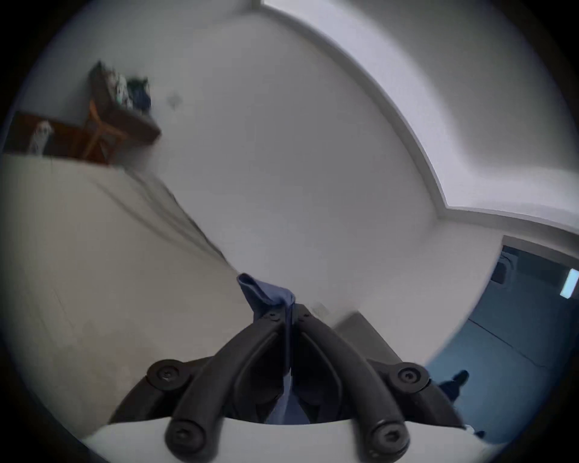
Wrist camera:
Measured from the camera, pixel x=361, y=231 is 132 cm away.
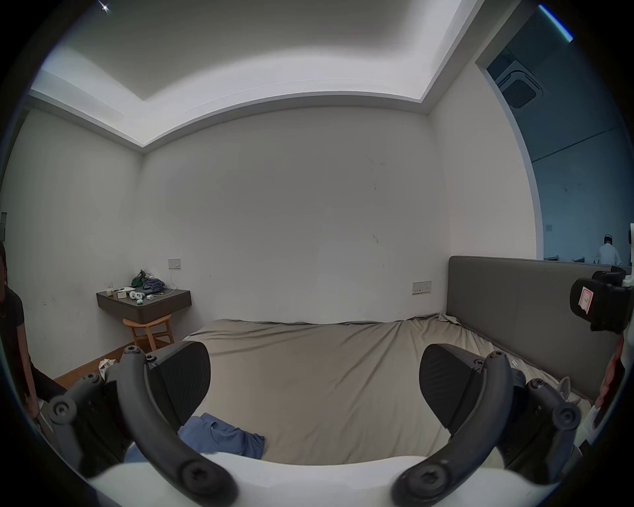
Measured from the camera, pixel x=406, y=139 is 132 cm away.
